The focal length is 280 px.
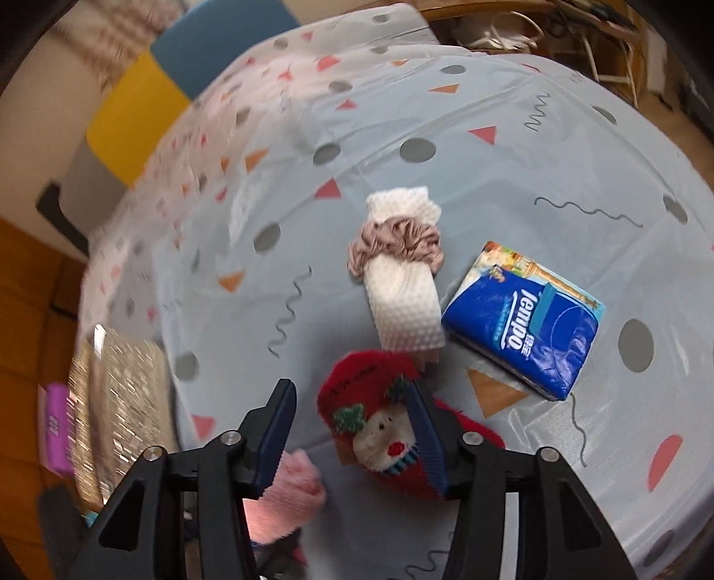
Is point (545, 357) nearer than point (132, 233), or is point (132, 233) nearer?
point (545, 357)

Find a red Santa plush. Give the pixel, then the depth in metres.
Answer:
[379, 424], 0.103 metres

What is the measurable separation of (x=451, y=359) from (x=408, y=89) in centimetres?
29.0

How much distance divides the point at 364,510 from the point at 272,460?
9.4 centimetres

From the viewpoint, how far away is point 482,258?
0.405 ft

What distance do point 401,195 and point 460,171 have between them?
7.1 cm

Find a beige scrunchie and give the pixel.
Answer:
(392, 245)

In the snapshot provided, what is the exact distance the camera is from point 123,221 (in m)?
0.515

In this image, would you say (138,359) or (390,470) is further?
(138,359)

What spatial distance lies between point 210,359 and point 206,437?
0.069m

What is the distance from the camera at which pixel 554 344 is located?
0.096 m

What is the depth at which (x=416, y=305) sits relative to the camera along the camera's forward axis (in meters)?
0.135

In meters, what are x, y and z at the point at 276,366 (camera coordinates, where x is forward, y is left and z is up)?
(0.187, 0.053, -0.039)

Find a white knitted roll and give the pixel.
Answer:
[404,294]

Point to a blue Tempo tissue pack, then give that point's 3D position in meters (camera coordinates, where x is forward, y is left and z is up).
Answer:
(522, 321), at (0.106, -0.077, -0.004)

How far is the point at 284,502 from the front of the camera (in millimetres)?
117

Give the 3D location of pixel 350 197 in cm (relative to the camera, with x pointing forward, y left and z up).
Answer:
(20.7, 0.0, 9.2)

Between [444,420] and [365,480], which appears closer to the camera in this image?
[444,420]

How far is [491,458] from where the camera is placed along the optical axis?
66 mm

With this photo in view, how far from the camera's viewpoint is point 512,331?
0.107m

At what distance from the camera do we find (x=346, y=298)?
0.180m
